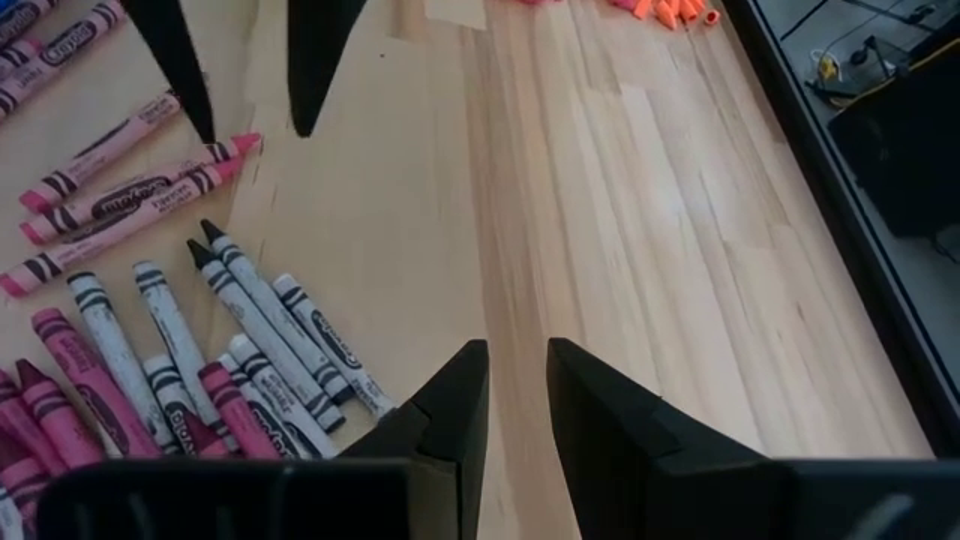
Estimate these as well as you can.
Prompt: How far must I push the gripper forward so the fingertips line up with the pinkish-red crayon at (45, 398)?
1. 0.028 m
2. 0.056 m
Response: 1

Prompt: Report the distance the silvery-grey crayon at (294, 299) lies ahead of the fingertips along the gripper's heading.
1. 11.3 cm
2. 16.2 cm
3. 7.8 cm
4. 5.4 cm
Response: 3

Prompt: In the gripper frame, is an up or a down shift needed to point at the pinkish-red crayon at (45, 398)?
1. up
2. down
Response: 2

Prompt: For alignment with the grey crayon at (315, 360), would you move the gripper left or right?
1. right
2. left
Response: 2

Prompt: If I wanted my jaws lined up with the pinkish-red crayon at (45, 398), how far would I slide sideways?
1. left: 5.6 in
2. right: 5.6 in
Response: 1

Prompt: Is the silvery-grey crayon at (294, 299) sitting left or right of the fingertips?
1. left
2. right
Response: 1

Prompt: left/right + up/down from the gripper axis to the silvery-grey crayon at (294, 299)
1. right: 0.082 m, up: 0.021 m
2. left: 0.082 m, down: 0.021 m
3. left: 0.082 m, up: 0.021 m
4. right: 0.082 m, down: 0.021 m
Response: 2

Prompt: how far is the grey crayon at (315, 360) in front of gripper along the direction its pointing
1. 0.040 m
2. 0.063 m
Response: 2

